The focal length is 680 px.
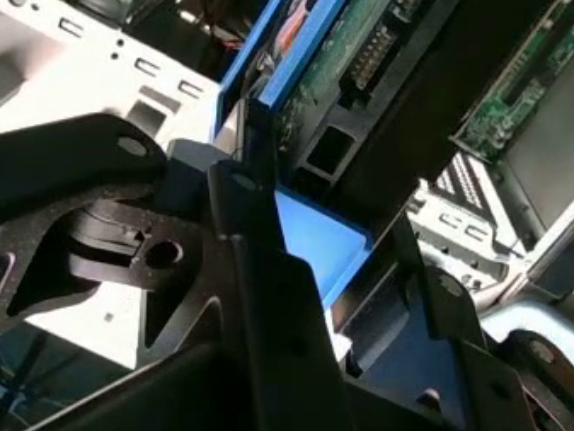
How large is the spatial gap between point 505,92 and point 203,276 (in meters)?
0.400

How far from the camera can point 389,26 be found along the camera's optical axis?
0.419 ft

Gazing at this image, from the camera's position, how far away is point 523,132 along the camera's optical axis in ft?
1.532

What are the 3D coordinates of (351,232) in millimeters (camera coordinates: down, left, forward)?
(3, -13, 136)

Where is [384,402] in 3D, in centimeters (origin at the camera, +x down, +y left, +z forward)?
(2.6, -1.3, 9.4)

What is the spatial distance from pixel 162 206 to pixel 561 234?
10.96 inches

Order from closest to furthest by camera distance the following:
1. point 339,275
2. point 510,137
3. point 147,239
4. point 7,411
point 147,239, point 339,275, point 510,137, point 7,411

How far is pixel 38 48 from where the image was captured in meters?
0.474

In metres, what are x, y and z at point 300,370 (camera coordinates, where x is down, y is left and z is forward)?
(0.019, -0.002, 0.081)

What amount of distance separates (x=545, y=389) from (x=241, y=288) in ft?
0.198

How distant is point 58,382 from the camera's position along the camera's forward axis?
4.963 feet

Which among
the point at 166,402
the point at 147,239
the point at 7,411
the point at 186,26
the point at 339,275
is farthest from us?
the point at 7,411

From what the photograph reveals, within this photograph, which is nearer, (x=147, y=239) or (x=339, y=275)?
(x=147, y=239)

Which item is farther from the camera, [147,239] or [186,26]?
[186,26]

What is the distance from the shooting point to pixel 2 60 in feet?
1.572

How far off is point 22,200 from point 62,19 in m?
0.236

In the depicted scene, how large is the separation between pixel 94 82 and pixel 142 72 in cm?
19.4

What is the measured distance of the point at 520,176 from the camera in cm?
44.6

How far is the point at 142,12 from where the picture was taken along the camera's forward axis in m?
0.345

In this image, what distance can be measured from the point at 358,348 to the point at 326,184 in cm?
3.3

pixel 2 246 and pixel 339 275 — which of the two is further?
pixel 339 275

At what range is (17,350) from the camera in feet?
4.792

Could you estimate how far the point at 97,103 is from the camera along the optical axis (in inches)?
19.33
